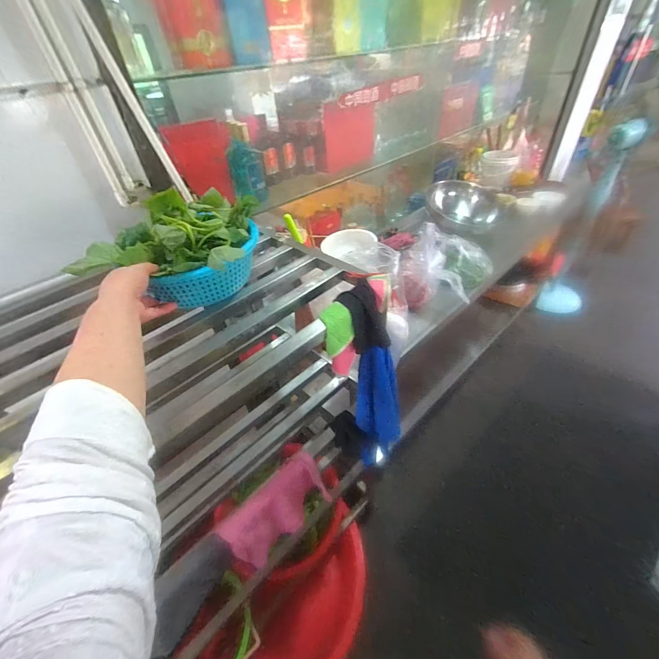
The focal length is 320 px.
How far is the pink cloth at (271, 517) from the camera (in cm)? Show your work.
Edge pixels: (232, 553), (320, 471)
True size ≈ 25.0 cm
Size in pixels = √((320 − 232)² + (553 − 471)²) = 120 px
Distance = focal length × true size / size in pixels = 320 × 25.0 / 120 = 66.7 cm
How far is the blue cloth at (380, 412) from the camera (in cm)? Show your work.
Edge pixels: (370, 347), (381, 459)
True size ≈ 26.3 cm
Size in pixels = √((381 − 370)² + (459 − 347)²) = 113 px
Distance = focal length × true size / size in pixels = 320 × 26.3 / 113 = 74.5 cm
